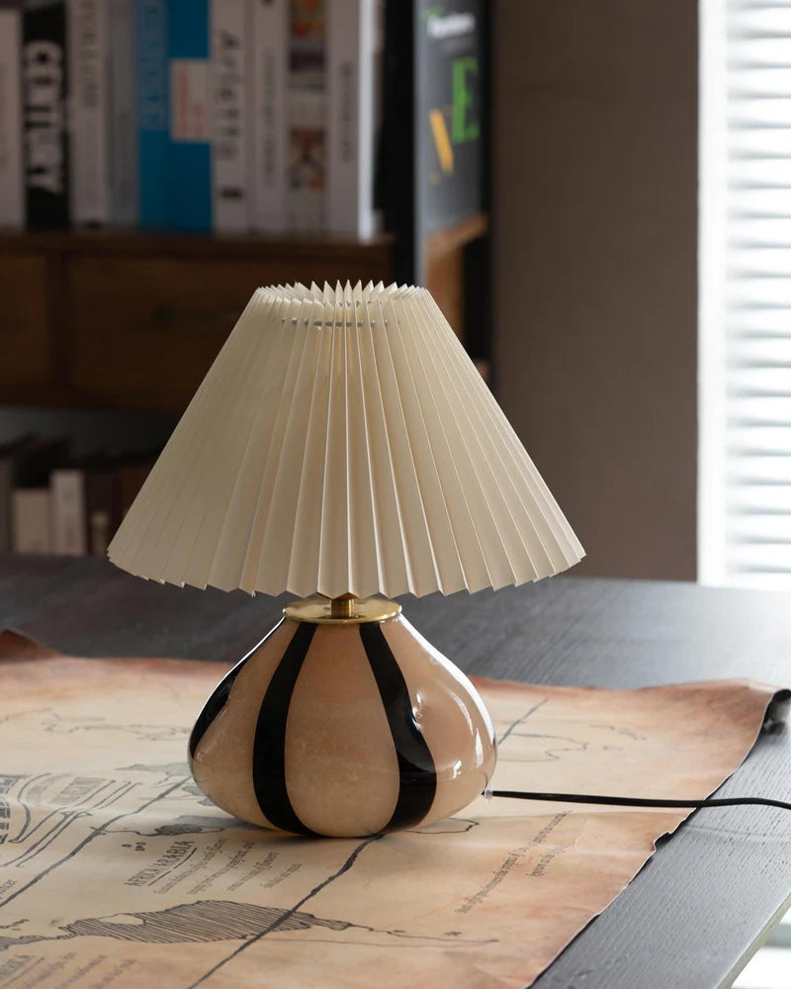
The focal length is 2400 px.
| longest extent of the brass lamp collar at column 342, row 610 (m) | 0.08 |
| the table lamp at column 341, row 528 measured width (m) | 0.30 |
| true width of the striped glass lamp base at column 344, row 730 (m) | 0.19 |
